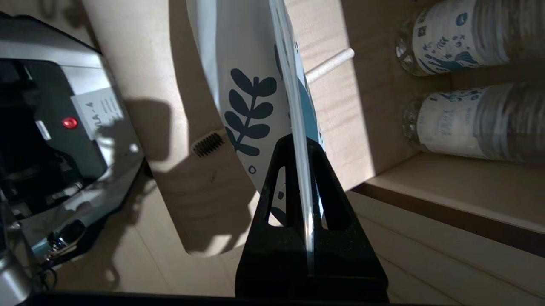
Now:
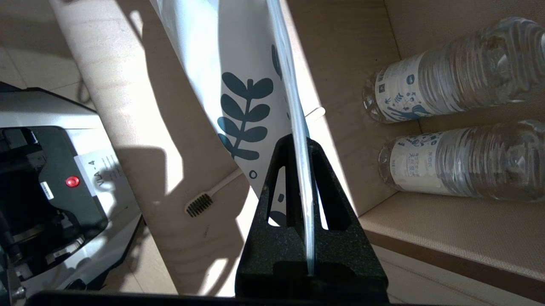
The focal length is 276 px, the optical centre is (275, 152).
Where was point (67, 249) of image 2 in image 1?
[66, 192]
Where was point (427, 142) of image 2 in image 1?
[466, 97]
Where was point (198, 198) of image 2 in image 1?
[207, 137]
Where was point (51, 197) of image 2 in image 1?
[48, 137]
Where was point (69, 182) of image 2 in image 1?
[66, 123]
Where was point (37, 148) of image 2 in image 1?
[31, 85]
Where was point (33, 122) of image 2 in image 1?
[26, 54]
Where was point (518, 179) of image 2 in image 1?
out of view
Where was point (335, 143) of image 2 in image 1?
[360, 92]
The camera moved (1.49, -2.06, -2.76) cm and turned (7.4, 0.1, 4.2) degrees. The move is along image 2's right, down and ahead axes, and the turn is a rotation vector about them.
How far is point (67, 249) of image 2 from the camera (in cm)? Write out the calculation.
Same point in image 1: (66, 192)
Lens distortion: small
Without the rotation = (66, 192) rotated by (-7.4, -0.1, -4.2) degrees = (64, 245)
Disparity in y = 245 − 249 = -4 px, too small to triangulate
Estimated depth ≈ 67.7 cm
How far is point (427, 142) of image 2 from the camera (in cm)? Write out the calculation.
Same point in image 1: (466, 97)
Lens distortion: small
Without the rotation = (466, 97) rotated by (-7.4, -0.1, -4.2) degrees = (458, 120)
Disparity in x = 458 − 427 = 31 px
Pixels from centre = 458 − 275 = 183 px
Depth = (focal length × move right − pixels from centre × move ahead) ÷ disparity = (276 × 1.49 − 183 × (-2.76)) ÷ 31 = (411.24 − (-505.08)) ÷ 31 = 916.32 ÷ 31 = 29.6 cm
